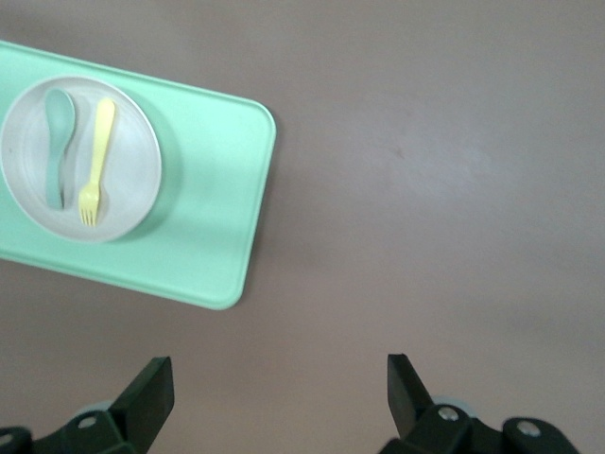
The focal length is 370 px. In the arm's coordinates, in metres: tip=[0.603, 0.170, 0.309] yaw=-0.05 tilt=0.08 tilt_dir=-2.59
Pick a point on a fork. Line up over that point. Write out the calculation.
Fork: at (89, 198)
Spot straight below the gripper: (309, 237)
Offset right in the picture ≈ -0.273 m
Offset up in the picture ≈ 0.053 m
Picture right, in the arm's axes = (cos(yaw), sin(yaw)) = (cos(-0.05), sin(-0.05)) = (0.999, -0.050)
Picture up, in the arm's axes = (-sin(yaw), cos(yaw)) = (0.050, 0.999)
Move = offset right × picture right + offset up × picture up = -0.273 × (0.999, -0.050) + 0.053 × (0.050, 0.999) = (-0.270, 0.067) m
Goal = tip + move = (0.603, 0.170) + (-0.270, 0.067) = (0.333, 0.237) m
Distance to move = √((-0.270)² + 0.067²) = 0.278 m
Lined up before moving (within 0.02 m)? 0.278 ≥ 0.02, so no
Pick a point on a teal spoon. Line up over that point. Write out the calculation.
Teal spoon: at (60, 104)
Spot straight below the gripper: (309, 237)
Offset right in the picture ≈ -0.291 m
Offset up in the picture ≈ 0.164 m
Picture right, in the arm's axes = (cos(yaw), sin(yaw)) = (cos(-0.05), sin(-0.05)) = (0.999, -0.050)
Picture up, in the arm's axes = (-sin(yaw), cos(yaw)) = (0.050, 0.999)
Move = offset right × picture right + offset up × picture up = -0.291 × (0.999, -0.050) + 0.164 × (0.050, 0.999) = (-0.283, 0.178) m
Goal = tip + move = (0.603, 0.170) + (-0.283, 0.178) = (0.320, 0.348) m
Distance to move = √((-0.283)² + 0.178²) = 0.334 m
Lined up before moving (within 0.02 m)? 0.334 ≥ 0.02, so no
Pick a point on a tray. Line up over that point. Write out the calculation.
Tray: at (185, 254)
Spot straight below the gripper: (309, 237)
Offset right in the picture ≈ -0.160 m
Offset up in the picture ≈ -0.022 m
Picture right, in the arm's axes = (cos(yaw), sin(yaw)) = (cos(-0.05), sin(-0.05)) = (0.999, -0.050)
Picture up, in the arm's axes = (-sin(yaw), cos(yaw)) = (0.050, 0.999)
Move = offset right × picture right + offset up × picture up = -0.160 × (0.999, -0.050) + (-0.022) × (0.050, 0.999) = (-0.161, -0.014) m
Goal = tip + move = (0.603, 0.170) + (-0.161, -0.014) = (0.442, 0.156) m
Distance to move = √((-0.161)² + (-0.014)²) = 0.162 m
Lined up before moving (within 0.02 m)? 0.162 ≥ 0.02, so no
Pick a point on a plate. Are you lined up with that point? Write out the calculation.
Plate: at (130, 179)
Spot straight below the gripper: (309, 237)
Offset right in the picture ≈ -0.222 m
Offset up in the picture ≈ 0.076 m
Picture right, in the arm's axes = (cos(yaw), sin(yaw)) = (cos(-0.05), sin(-0.05)) = (0.999, -0.050)
Picture up, in the arm's axes = (-sin(yaw), cos(yaw)) = (0.050, 0.999)
Move = offset right × picture right + offset up × picture up = -0.222 × (0.999, -0.050) + 0.076 × (0.050, 0.999) = (-0.218, 0.087) m
Goal = tip + move = (0.603, 0.170) + (-0.218, 0.087) = (0.385, 0.257) m
Distance to move = √((-0.218)² + 0.087²) = 0.235 m
Lined up (within 0.02 m)? 0.235 ≥ 0.02, so no
